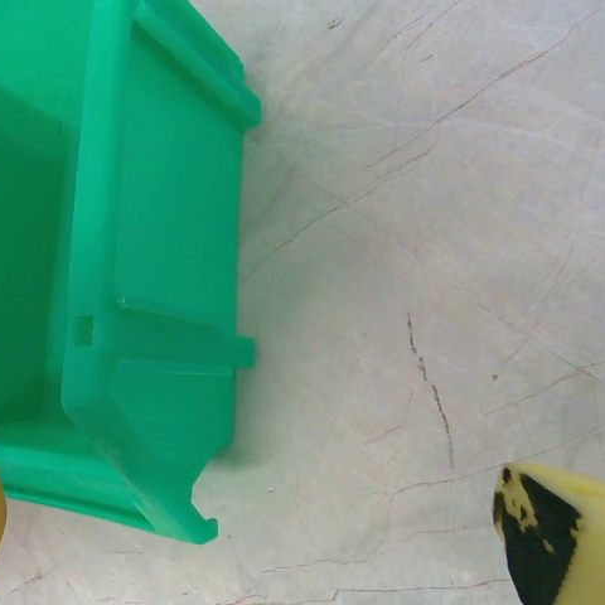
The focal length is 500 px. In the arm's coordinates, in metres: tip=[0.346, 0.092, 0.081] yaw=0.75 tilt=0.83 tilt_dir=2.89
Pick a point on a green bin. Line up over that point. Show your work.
Green bin: pixel (39, 315)
Spot straight below the gripper: (362, 460)
Offset right in the image ≈ -0.141 m
Offset up in the image ≈ 0.059 m
Image right, in the arm's axes = (cos(yaw), sin(yaw)) = (cos(0.75), sin(0.75)) = (0.732, 0.682)
Image up, in the arm's axes = (-sin(yaw), cos(yaw)) = (-0.682, 0.732)
Move = offset right × image right + offset up × image up = -0.141 × (0.732, 0.682) + 0.059 × (-0.682, 0.732) = (-0.143, -0.053) m
Goal = tip + move = (0.346, 0.092) + (-0.143, -0.053) = (0.203, 0.039) m
Length of the move = √((-0.143)² + (-0.053)²) = 0.153 m
Lined up before moving (within 0.02 m)? 0.153 ≥ 0.02, so no
